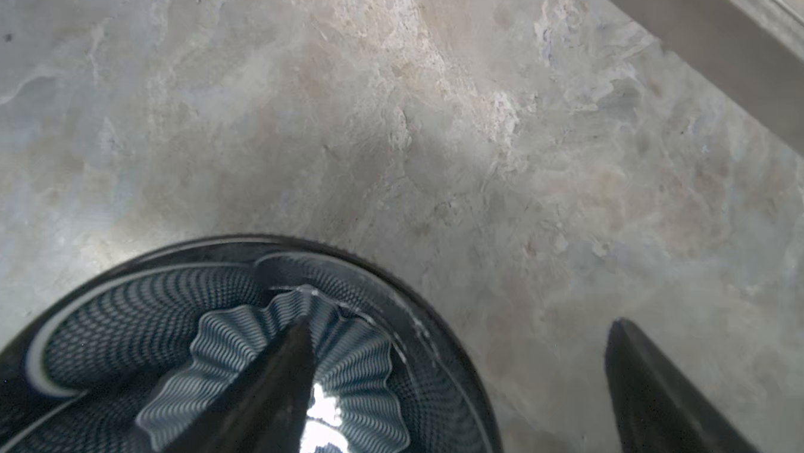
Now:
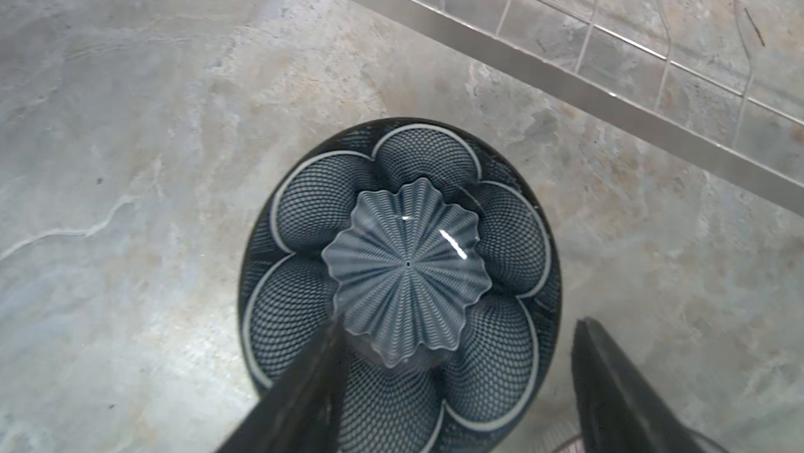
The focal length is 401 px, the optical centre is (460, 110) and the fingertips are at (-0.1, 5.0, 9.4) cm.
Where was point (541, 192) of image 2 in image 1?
[606, 181]
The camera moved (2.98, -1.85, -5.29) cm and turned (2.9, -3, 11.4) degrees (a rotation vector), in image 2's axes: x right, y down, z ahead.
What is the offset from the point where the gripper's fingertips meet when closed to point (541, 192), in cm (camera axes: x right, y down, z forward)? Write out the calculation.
Match in image 1: (606, 181)
Lens distortion: small
With the camera's turn undone = (606, 181) rotated by (-2.9, 3, -11.4) degrees = (645, 170)
Parallax in x = 645 - 541 = 104 px
Pixels from centre = 645 - 460 = 185 px
Depth = (focal length × move right - pixels from centre × move ahead) / parallax = (401 × 2.98 - 185 × (-5.29)) / 104 = (1194.98 - (-978.65)) / 104 = 2173.63 / 104 = 20.9 cm
Right of the camera ≈ 4.2 cm
Down from the camera ≈ 4.0 cm
From the fingertips = (right, down, depth) - fingertips = (4.2, 4.0, 20.9) - (-0.1, 5.0, 9.4) = (4.3, -1.0, 11.5) cm
If I closed now, would that point be between the fingertips? no
